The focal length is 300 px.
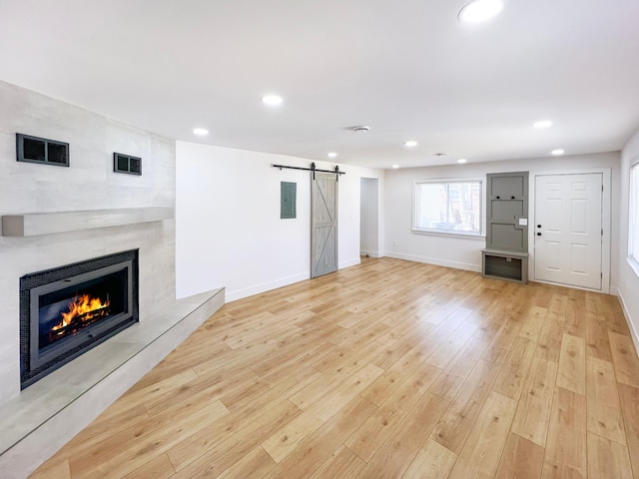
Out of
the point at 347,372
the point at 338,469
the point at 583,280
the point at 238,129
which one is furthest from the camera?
the point at 583,280

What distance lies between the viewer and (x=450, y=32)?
138cm

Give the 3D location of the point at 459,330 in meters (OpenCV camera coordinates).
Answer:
(1.70, 1.11, 3.59)

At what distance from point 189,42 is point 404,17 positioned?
1035 millimetres

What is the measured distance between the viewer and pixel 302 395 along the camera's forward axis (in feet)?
7.88

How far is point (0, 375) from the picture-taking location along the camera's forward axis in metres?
1.90

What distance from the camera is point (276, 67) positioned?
1.76 meters

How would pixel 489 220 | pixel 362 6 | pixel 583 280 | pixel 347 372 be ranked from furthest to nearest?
pixel 489 220, pixel 583 280, pixel 347 372, pixel 362 6

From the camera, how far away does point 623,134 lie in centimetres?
352

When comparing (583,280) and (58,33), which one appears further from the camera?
(583,280)

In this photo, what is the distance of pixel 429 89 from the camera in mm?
2098

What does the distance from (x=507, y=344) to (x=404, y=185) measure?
501 cm

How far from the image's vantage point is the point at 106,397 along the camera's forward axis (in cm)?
223

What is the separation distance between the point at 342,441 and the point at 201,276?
3.02 m

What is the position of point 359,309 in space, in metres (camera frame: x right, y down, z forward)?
(0.58, 1.01, 4.27)

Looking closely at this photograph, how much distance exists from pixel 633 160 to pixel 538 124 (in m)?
1.55

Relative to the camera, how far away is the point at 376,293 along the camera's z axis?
16.4 feet

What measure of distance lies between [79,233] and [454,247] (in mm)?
6745

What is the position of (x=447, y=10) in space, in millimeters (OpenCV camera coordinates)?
(526, -939, 1217)

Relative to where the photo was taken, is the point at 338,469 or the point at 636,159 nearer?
the point at 338,469

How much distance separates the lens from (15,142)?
201 centimetres

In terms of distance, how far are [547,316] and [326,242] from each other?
3.83 metres

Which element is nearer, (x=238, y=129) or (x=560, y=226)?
(x=238, y=129)
